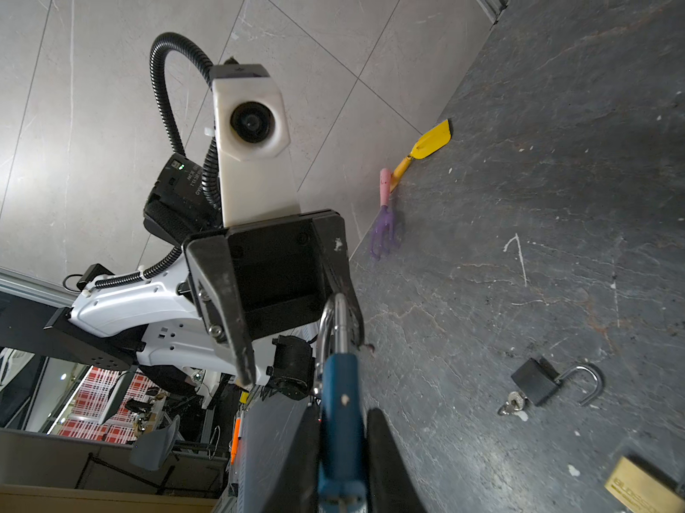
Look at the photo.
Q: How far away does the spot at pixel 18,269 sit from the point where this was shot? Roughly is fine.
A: 25in
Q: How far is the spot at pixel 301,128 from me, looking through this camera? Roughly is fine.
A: 26in
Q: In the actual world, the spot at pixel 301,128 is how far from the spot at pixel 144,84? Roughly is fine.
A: 12in
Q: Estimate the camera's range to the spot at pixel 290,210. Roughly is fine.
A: 7in
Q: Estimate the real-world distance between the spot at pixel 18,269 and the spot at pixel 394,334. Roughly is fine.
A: 32in
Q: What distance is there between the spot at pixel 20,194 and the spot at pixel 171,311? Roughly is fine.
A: 22in
